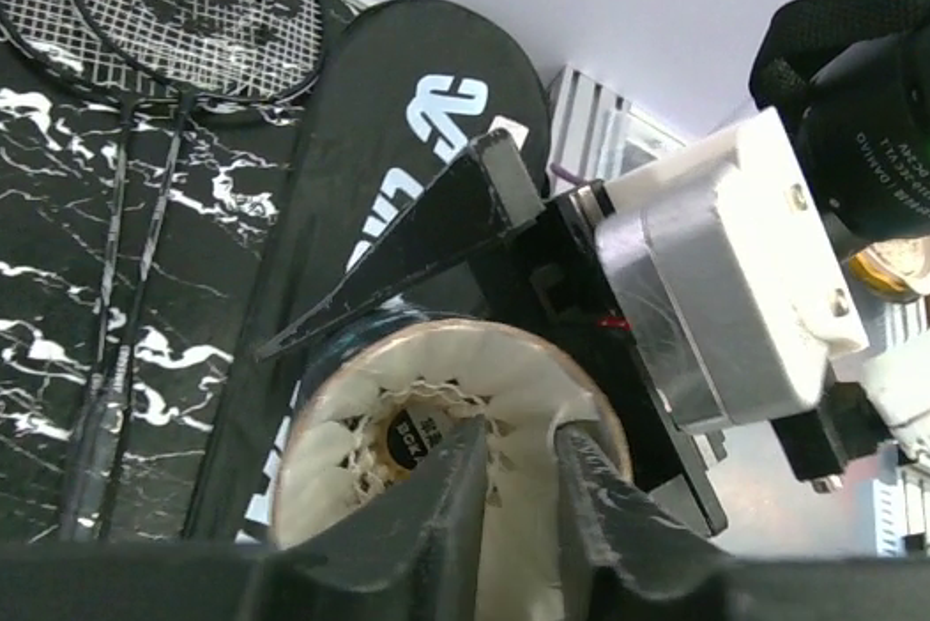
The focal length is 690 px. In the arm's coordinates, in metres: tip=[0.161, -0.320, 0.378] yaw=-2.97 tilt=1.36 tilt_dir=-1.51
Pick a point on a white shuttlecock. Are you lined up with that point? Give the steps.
White shuttlecock: at (409, 434)
Where the gripper would land, going straight down: (517, 433)
Offset right in the picture ≈ -0.027 m
Offset up in the picture ≈ -0.008 m
Picture right, in the arm's axes = (cos(yaw), sin(yaw)) = (cos(-2.97), sin(-2.97)) = (-0.985, -0.171)
Picture up, in the arm's axes = (-sin(yaw), cos(yaw)) = (0.171, -0.985)
Move = offset right · picture right + offset up · picture up = -0.027 · (-0.985, -0.171) + (-0.008) · (0.171, -0.985) = (0.025, 0.012) m
Target = tip + move = (0.161, -0.320) + (0.025, 0.012) = (0.186, -0.308) m
Length of the move = √(0.025² + 0.012²) = 0.028 m
Lined up (within 0.02 m)? 0.028 ≥ 0.02, so no
